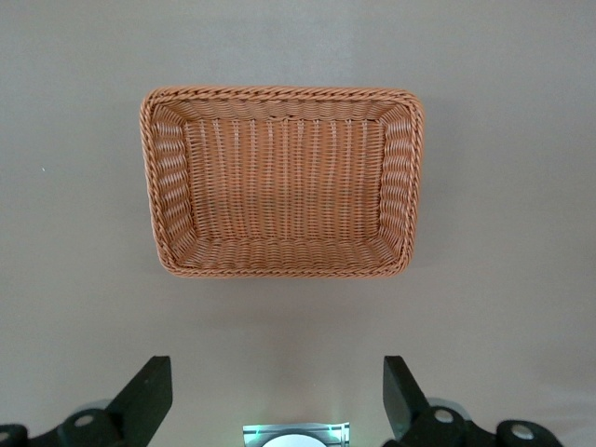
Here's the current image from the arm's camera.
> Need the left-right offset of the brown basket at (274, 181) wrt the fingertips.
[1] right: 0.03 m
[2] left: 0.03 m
[2]
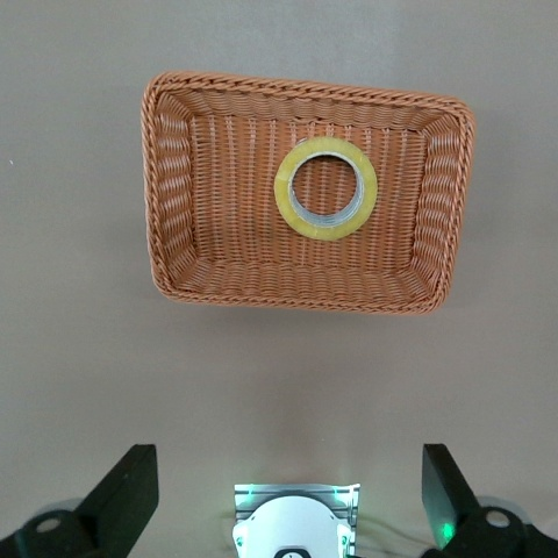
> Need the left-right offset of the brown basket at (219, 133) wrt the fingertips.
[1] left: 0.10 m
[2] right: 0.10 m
[1]
